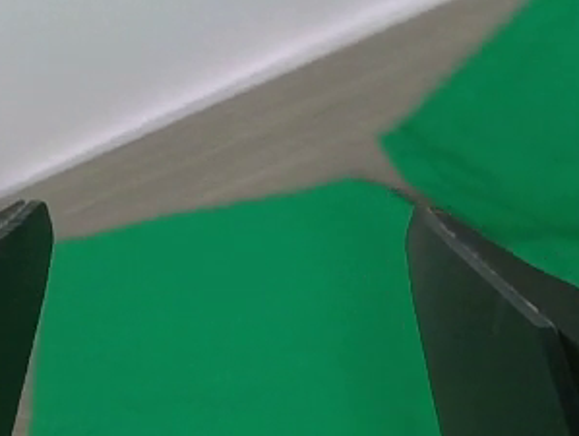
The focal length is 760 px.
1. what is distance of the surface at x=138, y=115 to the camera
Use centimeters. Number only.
62.4
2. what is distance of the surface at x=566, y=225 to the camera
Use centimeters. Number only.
42.2
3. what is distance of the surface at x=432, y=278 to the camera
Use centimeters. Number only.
13.7
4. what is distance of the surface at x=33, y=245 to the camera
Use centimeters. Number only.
13.9
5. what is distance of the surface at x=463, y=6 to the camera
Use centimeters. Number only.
49.7
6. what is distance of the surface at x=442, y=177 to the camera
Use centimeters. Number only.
47.2
